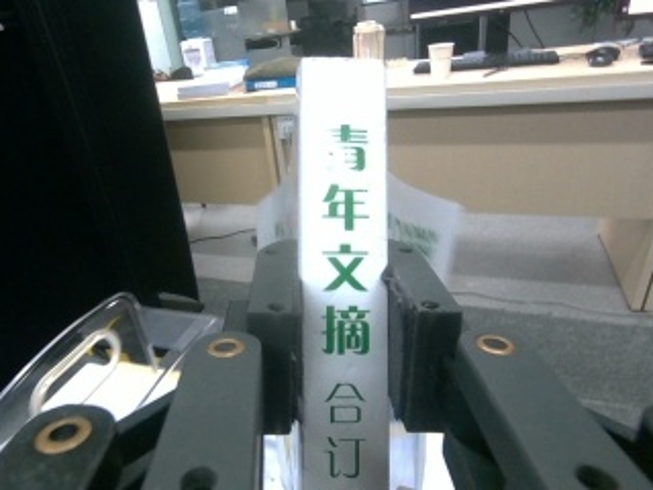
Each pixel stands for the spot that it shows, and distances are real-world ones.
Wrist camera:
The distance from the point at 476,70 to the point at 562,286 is 0.8 meters.
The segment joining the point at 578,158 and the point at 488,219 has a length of 0.9 meters.
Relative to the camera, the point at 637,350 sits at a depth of 1.4 meters.
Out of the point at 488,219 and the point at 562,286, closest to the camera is the point at 562,286.
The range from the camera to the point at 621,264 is 1.6 meters.
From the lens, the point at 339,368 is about 0.1 meters away.
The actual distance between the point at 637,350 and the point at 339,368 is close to 1.6 meters.
